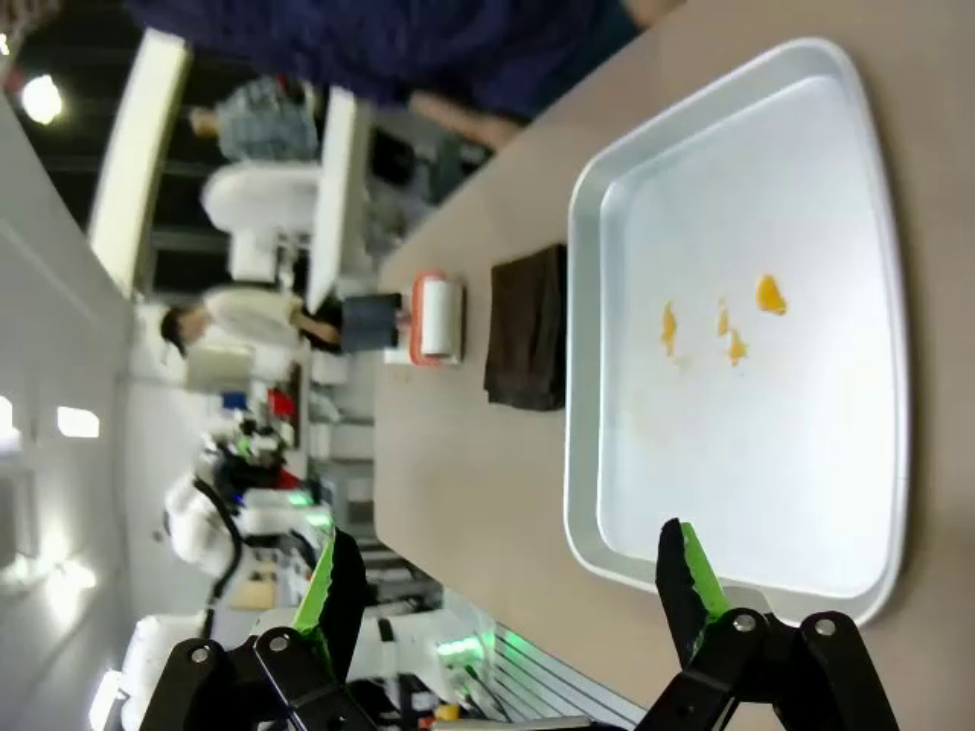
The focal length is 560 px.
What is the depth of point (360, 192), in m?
1.91
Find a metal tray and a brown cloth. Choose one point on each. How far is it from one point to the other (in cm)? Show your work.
Metal tray: pixel (777, 450), depth ≈ 31.6 cm
Brown cloth: pixel (529, 300), depth ≈ 59.9 cm
Difference in the image plane ≈ 18.7 cm
Depth difference = 59.9 - 31.6 = 28.3 cm
Distance = √(difference in the image plane² + depth difference²) = √(18.7² + 28.3²) = 33.9 cm
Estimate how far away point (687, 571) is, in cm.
10.9
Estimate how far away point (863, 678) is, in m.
0.07
